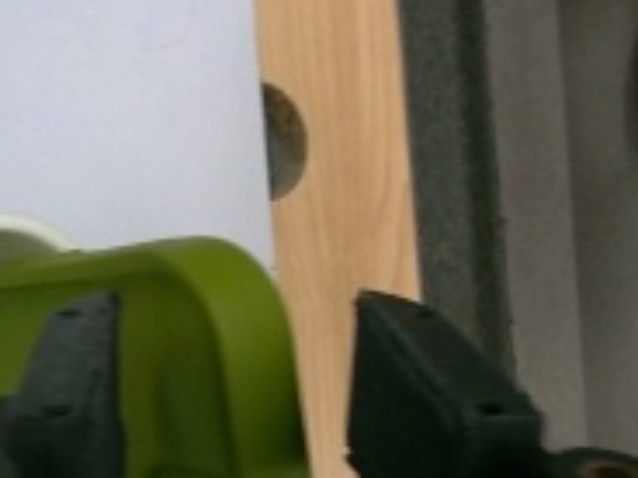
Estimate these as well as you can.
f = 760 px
the depth at the spot at pixel <254, 465>? Round it.
Roughly 10 cm
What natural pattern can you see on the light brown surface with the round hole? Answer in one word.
Woodgrain
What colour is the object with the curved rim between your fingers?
The object with the curved rim is green.
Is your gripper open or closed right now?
My gripper is open, with its two fingers spread apart.
Estimate the distance between the camera and the spot at <421, 91>. Round it.
Roughly 132 cm
How far is the spot at <195, 147> away from the spot at pixel <254, 465>? Round it.
Roughly 19 cm
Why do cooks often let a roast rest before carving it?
Resting helps the meat hold on to its juices when it is cut.
